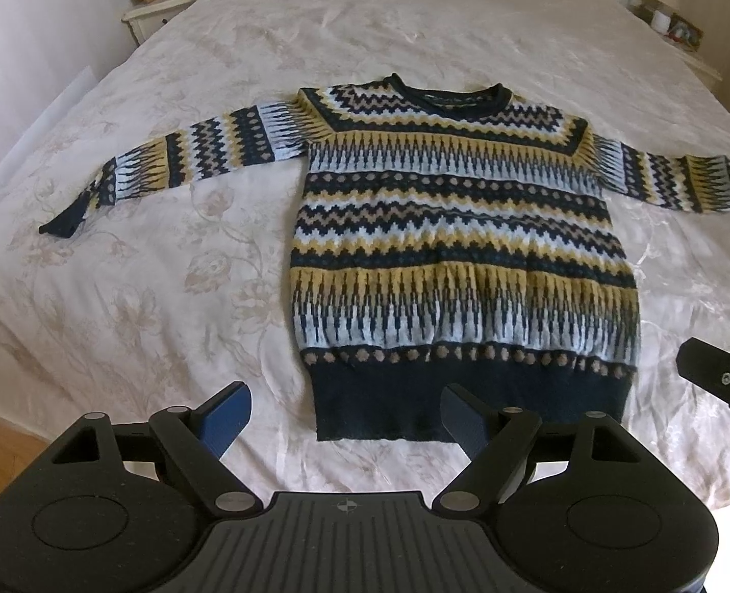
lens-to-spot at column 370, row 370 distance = 31.3 cm
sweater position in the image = column 458, row 247
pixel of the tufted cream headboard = Tufted cream headboard not visible
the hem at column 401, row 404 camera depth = 30.1 cm
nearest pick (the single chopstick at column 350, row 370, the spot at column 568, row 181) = Not in the image
